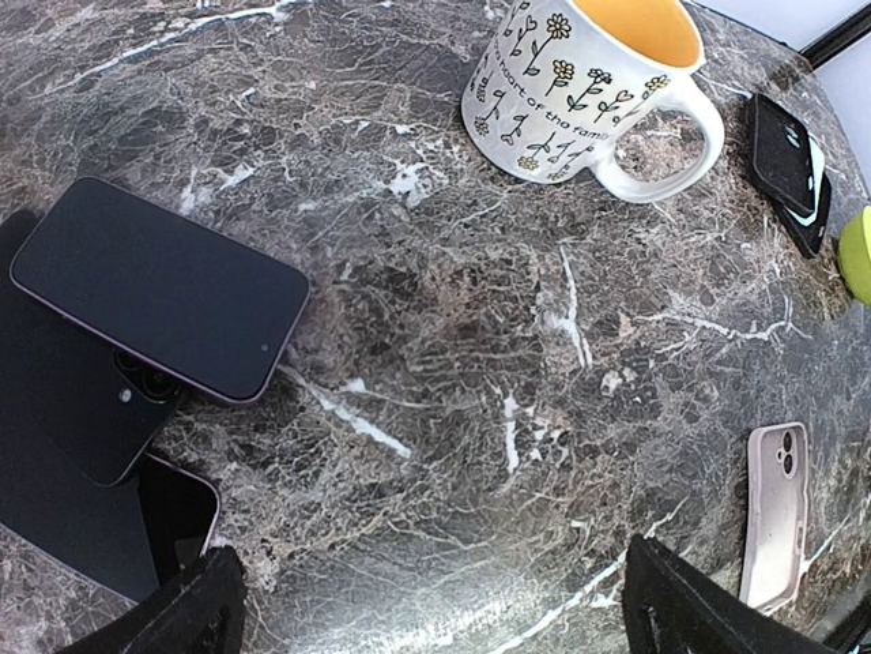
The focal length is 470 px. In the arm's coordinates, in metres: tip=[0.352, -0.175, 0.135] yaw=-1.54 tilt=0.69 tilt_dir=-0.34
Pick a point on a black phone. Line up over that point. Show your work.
Black phone: at (185, 299)
Where the gripper would land: (359, 501)
Error right in the picture: about -0.081 m
Error up in the picture: about 0.089 m
Picture right, in the arm's axes = (cos(yaw), sin(yaw)) = (cos(-1.54), sin(-1.54)) = (0.031, -1.000)
Picture up, in the arm's axes = (-sin(yaw), cos(yaw)) = (1.000, 0.031)
Move = error right * picture right + error up * picture up = -0.081 * (0.031, -1.000) + 0.089 * (1.000, 0.031) = (0.086, 0.084) m
Goal = tip + move = (0.352, -0.175) + (0.086, 0.084) = (0.438, -0.091) m
Length of the move = sqrt(0.086^2 + 0.084^2) = 0.120 m
Lined up before moving (within 0.02 m)? 0.120 >= 0.02, so no
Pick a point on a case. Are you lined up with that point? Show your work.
Case: at (779, 491)
Where the gripper would land: (359, 501)
Error right in the picture: about 0.316 m
Error up in the picture: about -0.036 m (measured parallel to the ground, though from here the point appears above the landing spot)
Picture right, in the arm's axes = (cos(yaw), sin(yaw)) = (cos(-1.54), sin(-1.54)) = (0.031, -1.000)
Picture up, in the arm's axes = (-sin(yaw), cos(yaw)) = (1.000, 0.031)
Move = error right * picture right + error up * picture up = 0.316 * (0.031, -1.000) + (-0.036) * (1.000, 0.031) = (-0.026, -0.317) m
Goal = tip + move = (0.352, -0.175) + (-0.026, -0.317) = (0.326, -0.492) m
Length of the move = sqrt((-0.026)^2 + (-0.317)^2) = 0.318 m
Lined up (within 0.02 m)? 0.318 >= 0.02, so no
